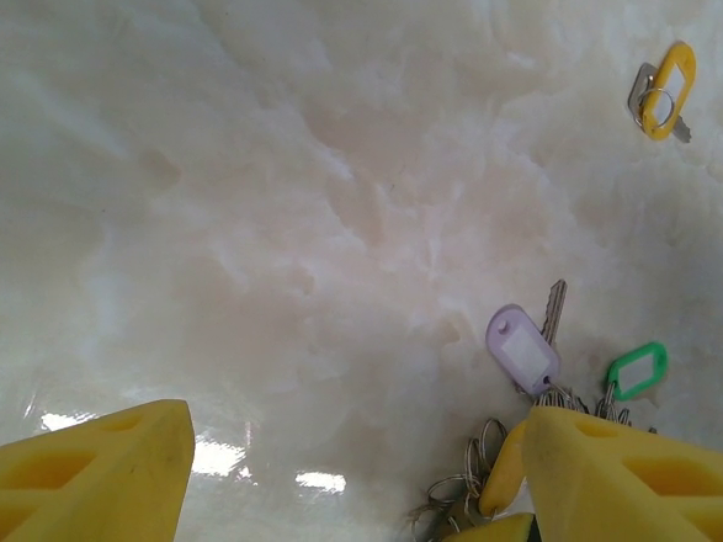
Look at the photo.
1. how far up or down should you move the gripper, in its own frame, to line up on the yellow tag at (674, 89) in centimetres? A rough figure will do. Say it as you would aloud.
Four centimetres up
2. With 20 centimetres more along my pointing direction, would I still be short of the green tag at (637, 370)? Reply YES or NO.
NO
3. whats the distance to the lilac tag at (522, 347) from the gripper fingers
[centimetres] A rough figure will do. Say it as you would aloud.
Fourteen centimetres
